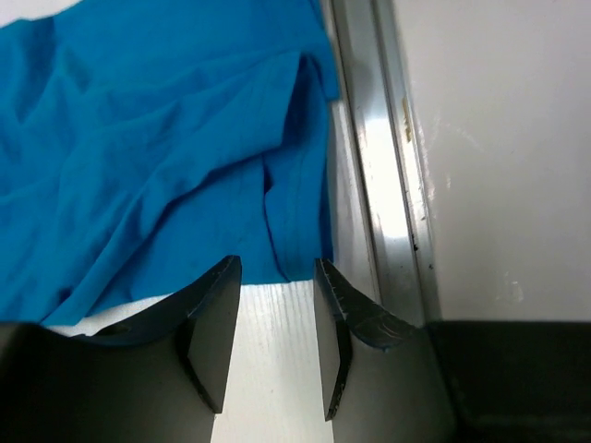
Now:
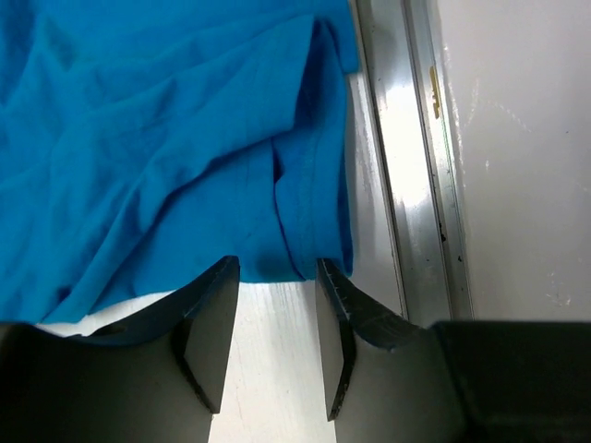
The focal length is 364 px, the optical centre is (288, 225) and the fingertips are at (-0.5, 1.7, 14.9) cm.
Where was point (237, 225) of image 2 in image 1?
[230, 231]
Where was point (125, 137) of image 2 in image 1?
[131, 152]
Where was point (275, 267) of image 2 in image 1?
[263, 269]
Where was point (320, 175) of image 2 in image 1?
[305, 187]
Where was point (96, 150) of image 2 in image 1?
[104, 163]
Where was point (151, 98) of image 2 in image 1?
[158, 118]
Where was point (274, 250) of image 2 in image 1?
[262, 254]
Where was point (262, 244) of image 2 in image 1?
[252, 248]
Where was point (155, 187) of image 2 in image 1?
[157, 196]
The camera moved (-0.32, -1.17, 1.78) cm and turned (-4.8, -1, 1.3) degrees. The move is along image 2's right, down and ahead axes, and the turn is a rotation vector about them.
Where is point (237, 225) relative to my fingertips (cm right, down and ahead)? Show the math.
Match in image 1: (230, 231)
Lens distortion: small
With the camera's turn undone = (230, 231) rotated by (4.8, 1, -1.3) degrees = (236, 202)
Shift in y = 202 − 225 = -23 px
Pixels from centre = 202 − 225 = -23 px
Depth = (focal length × move down − pixels from centre × move ahead) / shift = (364 × (-1.17) − (-23) × 1.78) / (-23) = (-425.88 − (-40.94)) / (-23) = -384.94 / (-23) = 16.7 cm
Right of the camera = (x − centre x) × depth / focal length = (237 − 288) × 16.7 / 364 = -2.3 cm
Down from the camera = (y − centre y) × depth / focal length = (225 − 225) × 16.7 / 364 = 0.0 cm
Offset = (right, down, depth) − fingertips = (-2.3, 0.0, 16.7) − (-0.5, 1.7, 14.9) = (-1.8, -1.7, 1.8) cm
Is that point where the fingertips would close? no
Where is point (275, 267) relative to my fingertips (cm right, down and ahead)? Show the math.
Match in image 1: (263, 269)
Lens distortion: small
With the camera's turn undone = (263, 269) rotated by (4.8, 1, -1.3) degrees = (270, 239)
Shift in y = 239 − 267 = -28 px
Pixels from centre = 239 − 225 = 14 px
Depth = (focal length × move down − pixels from centre × move ahead) / shift = (364 × (-1.17) − 14 × 1.78) / (-28) = (-425.88 − 24.92) / (-28) = -450.8 / (-28) = 16.1 cm
Right of the camera = (x − centre x) × depth / focal length = (275 − 288) × 16.1 / 364 = -0.6 cm
Down from the camera = (y − centre y) × depth / focal length = (267 − 225) × 16.1 / 364 = 1.9 cm
Offset = (right, down, depth) − fingertips = (-0.6, 1.9, 16.1) − (-0.5, 1.7, 14.9) = (-0.1, 0.2, 1.2) cm
Is that point where the fingertips would close? maybe
